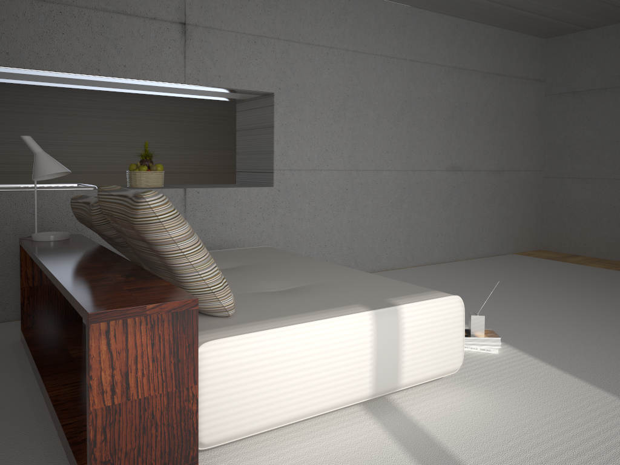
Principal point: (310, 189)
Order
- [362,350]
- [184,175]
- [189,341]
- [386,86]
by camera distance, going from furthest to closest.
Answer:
1. [184,175]
2. [386,86]
3. [362,350]
4. [189,341]

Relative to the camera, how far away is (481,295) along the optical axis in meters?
5.15

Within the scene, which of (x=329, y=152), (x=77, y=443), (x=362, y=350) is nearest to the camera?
(x=77, y=443)

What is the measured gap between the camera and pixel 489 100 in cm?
726

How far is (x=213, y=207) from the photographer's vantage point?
508cm

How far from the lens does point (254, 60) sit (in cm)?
526

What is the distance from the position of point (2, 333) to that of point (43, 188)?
1.17 metres

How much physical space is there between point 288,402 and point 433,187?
189 inches

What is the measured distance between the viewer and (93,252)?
3087 millimetres

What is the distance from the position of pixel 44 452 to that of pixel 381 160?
465 centimetres

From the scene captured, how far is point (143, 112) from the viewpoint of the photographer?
8.74 m

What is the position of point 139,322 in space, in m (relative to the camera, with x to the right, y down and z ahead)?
(-0.62, 0.48, 1.93)

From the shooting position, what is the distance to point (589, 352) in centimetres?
358

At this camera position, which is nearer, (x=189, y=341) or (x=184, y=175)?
(x=189, y=341)

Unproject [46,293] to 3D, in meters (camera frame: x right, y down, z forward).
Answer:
(-1.86, 0.74, 3.77)

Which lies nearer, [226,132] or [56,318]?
[56,318]

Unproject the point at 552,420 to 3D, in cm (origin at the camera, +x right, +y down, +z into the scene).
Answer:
(118, 112, 260)

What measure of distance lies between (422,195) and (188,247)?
470 centimetres

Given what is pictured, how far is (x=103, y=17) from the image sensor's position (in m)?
4.46

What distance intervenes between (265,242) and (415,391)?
9.02ft

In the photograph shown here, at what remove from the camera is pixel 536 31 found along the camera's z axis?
7496 millimetres

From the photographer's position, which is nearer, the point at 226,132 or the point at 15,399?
the point at 15,399

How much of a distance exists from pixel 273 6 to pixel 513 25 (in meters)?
3.62
